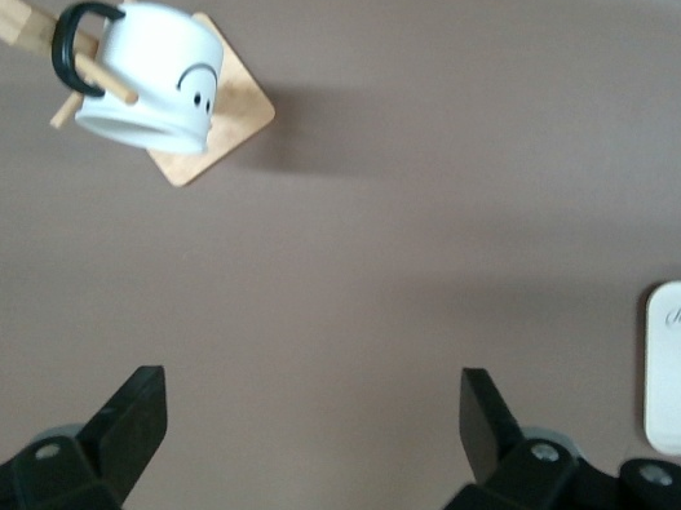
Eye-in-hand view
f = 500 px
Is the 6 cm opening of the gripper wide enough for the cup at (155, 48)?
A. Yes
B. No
B
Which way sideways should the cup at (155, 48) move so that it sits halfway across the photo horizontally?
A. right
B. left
A
